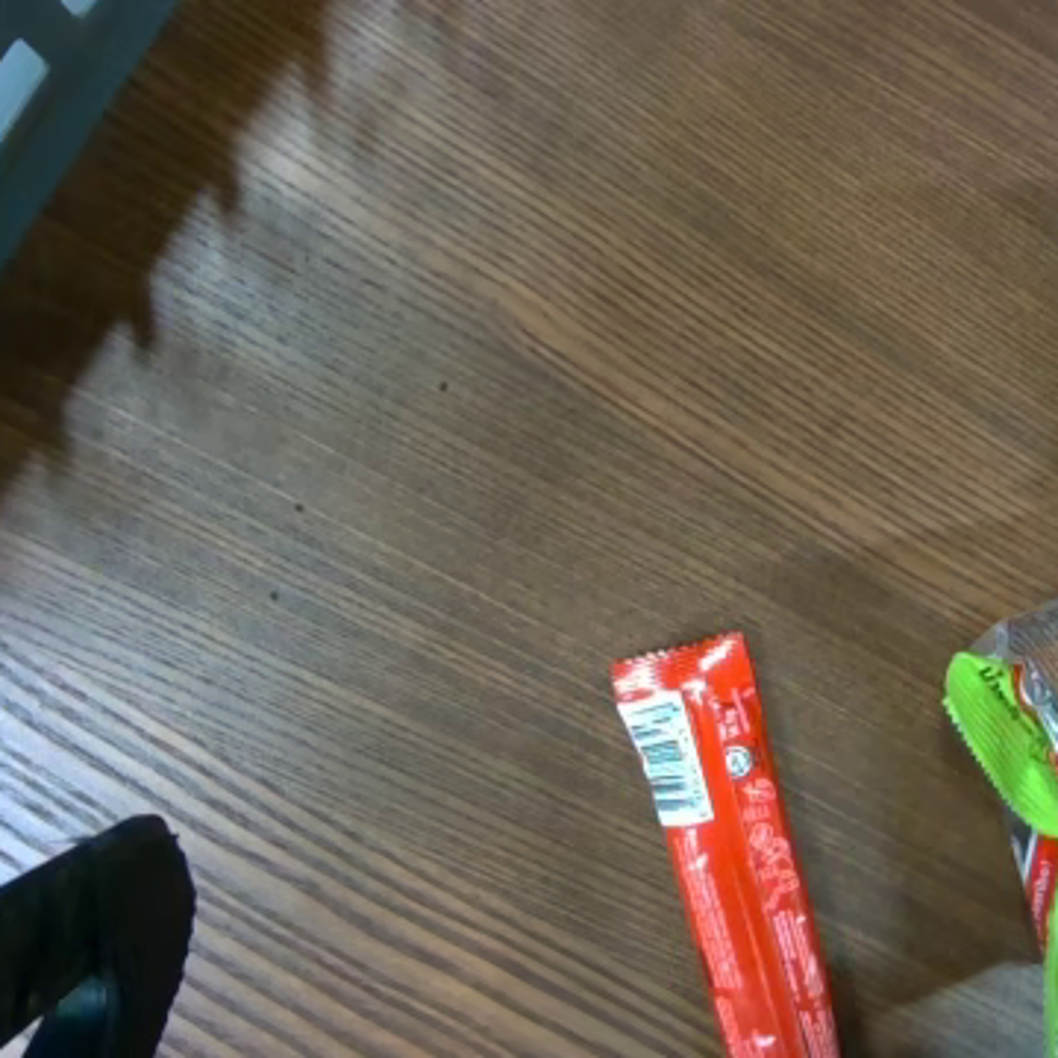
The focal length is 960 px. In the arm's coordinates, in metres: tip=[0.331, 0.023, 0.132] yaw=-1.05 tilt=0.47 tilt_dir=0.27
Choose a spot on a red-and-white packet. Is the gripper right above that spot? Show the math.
Red-and-white packet: pixel (683, 689)
Going straight down, the gripper lands at: (592, 666)
Gap right in the picture ≈ 0.023 m
Gap up in the picture ≈ -0.005 m
Picture right, in the arm's axes = (cos(yaw), sin(yaw)) = (cos(-1.05), sin(-1.05)) = (0.498, -0.867)
Picture up, in the arm's axes = (-sin(yaw), cos(yaw)) = (0.867, 0.498)
Move = gap right × picture right + gap up × picture up = 0.023 × (0.498, -0.867) + (-0.005) × (0.867, 0.498) = (0.007, -0.022) m
Target = tip + move = (0.331, 0.023) + (0.007, -0.022) = (0.338, 0.001) m
Distance to move = √(0.007² + (-0.022)²) = 0.023 m
Lined up (within 0.02 m)? 0.023 ≥ 0.02, so no
